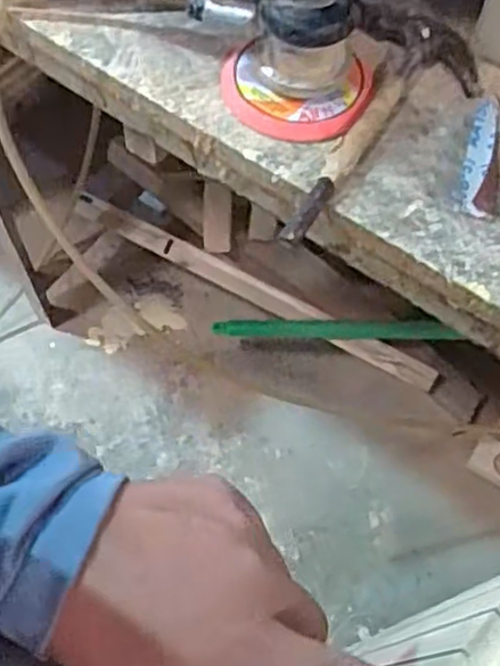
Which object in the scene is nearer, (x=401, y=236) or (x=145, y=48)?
(x=401, y=236)

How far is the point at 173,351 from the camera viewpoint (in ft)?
4.670

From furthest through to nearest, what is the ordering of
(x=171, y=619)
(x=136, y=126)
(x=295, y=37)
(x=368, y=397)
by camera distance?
(x=368, y=397) > (x=136, y=126) > (x=295, y=37) > (x=171, y=619)

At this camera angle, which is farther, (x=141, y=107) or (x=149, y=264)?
(x=149, y=264)

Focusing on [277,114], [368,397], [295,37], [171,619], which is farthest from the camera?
[368,397]

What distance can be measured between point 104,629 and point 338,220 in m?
0.362

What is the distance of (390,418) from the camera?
1.354 metres

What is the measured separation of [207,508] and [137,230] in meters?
1.110

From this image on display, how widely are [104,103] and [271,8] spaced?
18.2 cm

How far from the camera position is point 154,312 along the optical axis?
1.447 metres

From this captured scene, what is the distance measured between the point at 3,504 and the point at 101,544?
0.037m

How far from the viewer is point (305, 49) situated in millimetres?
537

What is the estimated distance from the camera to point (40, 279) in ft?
4.477

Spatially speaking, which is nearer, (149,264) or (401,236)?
(401,236)

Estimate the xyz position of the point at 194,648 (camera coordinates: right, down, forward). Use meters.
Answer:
(-0.019, 0.105, 0.247)

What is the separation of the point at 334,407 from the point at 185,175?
500 millimetres

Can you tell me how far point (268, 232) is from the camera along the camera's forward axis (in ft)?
4.456

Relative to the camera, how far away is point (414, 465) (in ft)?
4.313

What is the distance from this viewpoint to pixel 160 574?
25.5 centimetres

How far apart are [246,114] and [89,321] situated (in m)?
0.922

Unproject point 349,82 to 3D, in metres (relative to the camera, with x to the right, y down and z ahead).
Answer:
(0.075, -0.190, 0.573)

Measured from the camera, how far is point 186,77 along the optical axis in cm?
59.2

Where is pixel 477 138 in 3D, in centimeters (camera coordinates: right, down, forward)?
(17.2, -14.7, 56.9)
